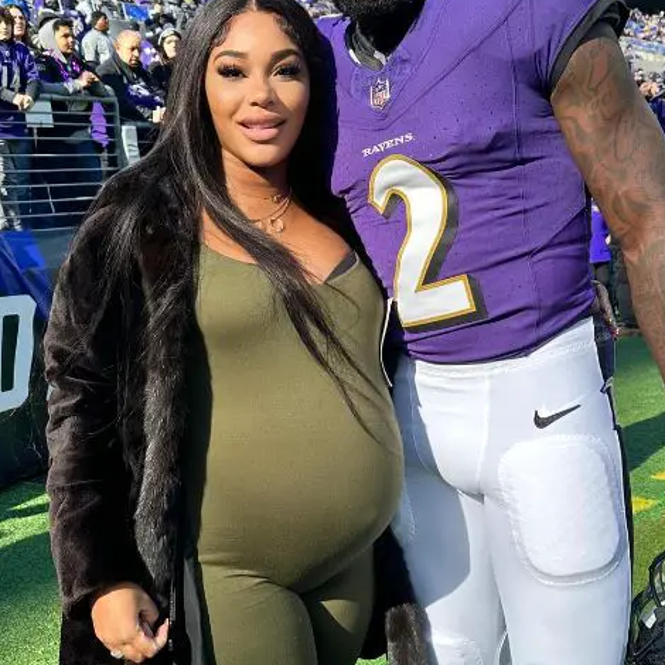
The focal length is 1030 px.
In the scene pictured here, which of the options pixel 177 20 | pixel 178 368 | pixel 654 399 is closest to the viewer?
pixel 178 368

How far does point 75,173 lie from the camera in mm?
7628

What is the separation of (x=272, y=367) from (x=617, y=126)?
2.14 feet

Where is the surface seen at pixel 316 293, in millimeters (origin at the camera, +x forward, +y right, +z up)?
(1672, -27, 63)

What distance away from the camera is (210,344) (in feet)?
5.34

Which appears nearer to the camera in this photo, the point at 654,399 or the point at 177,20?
the point at 654,399

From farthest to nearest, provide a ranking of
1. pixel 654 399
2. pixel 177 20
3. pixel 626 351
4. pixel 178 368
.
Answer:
pixel 177 20, pixel 626 351, pixel 654 399, pixel 178 368

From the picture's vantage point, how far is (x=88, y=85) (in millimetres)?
7671

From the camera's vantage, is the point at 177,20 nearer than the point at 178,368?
No

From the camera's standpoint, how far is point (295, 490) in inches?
63.7

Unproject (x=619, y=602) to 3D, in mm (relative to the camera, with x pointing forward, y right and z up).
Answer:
(1742, 472, -444)

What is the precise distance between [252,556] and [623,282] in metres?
8.30

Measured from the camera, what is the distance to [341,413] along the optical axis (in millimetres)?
1655

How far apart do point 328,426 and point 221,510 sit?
0.21m

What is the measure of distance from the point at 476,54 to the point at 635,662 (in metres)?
0.98

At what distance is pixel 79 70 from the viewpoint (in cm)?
784

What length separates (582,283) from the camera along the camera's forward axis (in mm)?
1733

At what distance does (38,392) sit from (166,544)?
170 inches

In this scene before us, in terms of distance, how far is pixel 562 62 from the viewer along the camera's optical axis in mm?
1597

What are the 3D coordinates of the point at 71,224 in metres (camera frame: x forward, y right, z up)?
(7.25, -1.85, 0.77)

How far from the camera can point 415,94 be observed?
1.69 m

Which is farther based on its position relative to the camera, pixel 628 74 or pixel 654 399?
pixel 654 399

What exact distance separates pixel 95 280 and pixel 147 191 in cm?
17
